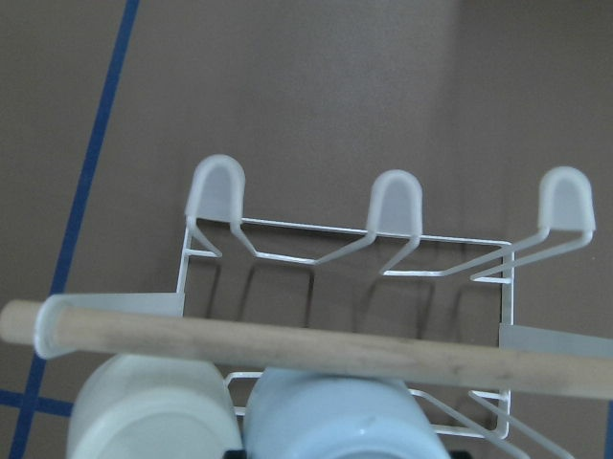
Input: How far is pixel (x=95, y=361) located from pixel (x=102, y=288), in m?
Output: 0.051 m
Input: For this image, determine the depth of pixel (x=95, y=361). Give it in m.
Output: 0.305 m
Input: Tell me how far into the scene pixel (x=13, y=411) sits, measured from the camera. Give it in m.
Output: 0.300 m
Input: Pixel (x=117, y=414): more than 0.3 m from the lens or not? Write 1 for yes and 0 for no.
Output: 0
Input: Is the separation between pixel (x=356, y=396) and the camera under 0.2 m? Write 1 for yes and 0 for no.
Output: 1
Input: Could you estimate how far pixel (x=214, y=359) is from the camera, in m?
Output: 0.140 m
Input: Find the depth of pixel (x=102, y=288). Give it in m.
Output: 0.312 m
